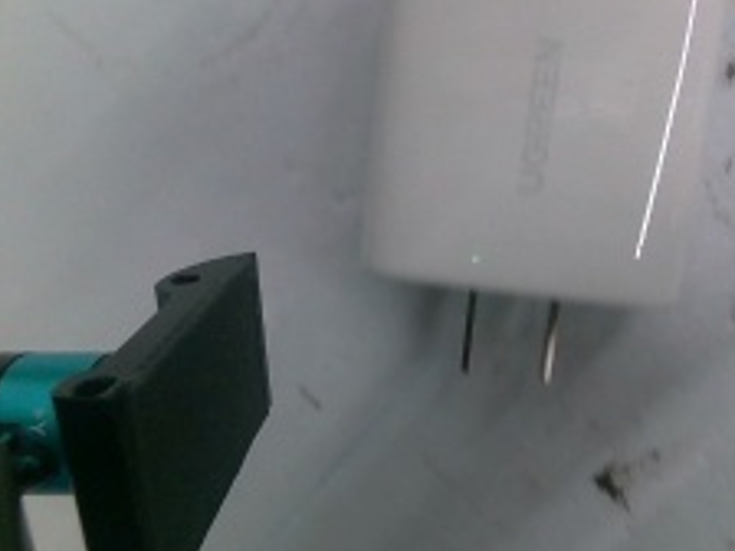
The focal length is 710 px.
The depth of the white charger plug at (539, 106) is 9.2 centimetres.
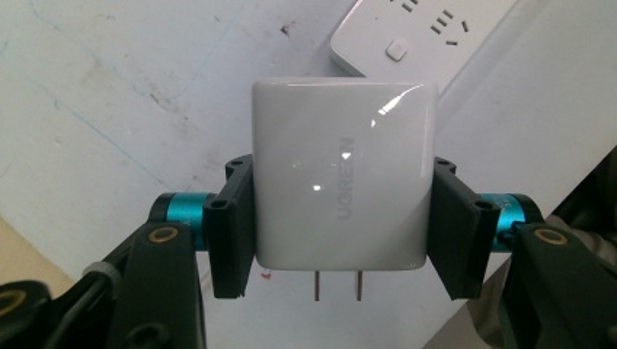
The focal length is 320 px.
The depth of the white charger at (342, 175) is 8.9 centimetres.
